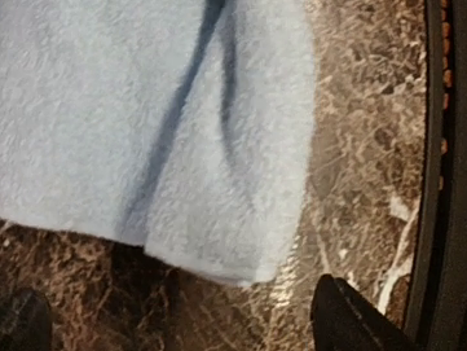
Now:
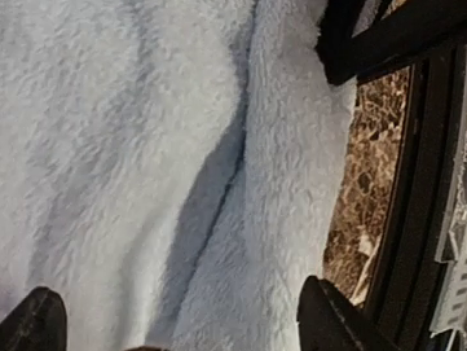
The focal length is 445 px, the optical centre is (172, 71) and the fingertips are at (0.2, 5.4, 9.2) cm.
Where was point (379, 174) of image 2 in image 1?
[403, 129]
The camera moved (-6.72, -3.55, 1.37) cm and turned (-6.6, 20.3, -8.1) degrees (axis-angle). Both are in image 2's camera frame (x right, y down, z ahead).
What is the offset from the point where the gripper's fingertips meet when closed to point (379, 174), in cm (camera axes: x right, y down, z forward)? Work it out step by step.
Match in image 1: (403, 129)
Lens distortion: noticeable, but triangulation still works here
Corrected for the turn = (403, 129) rotated by (6.6, -20.3, 8.1) degrees = (221, 92)
Shift in x = 221 − 379 = -158 px
Pixels from centre = 221 − 172 = 49 px
Depth = (focal length × move right − pixels from centre × move ahead) / shift = (445 × (-6.72) − 49 × 1.37) / (-158) = (-2990.4 − 67.13) / (-158) = -3057.53 / (-158) = 19.4 cm
Right of the camera ≈ 9.9 cm
Down from the camera ≈ 4.9 cm
From the fingertips = (right, down, depth) − fingertips = (9.9, 4.9, 19.4) − (0.2, 5.4, 9.2) = (9.7, -0.5, 10.2) cm
Between the fingers? no
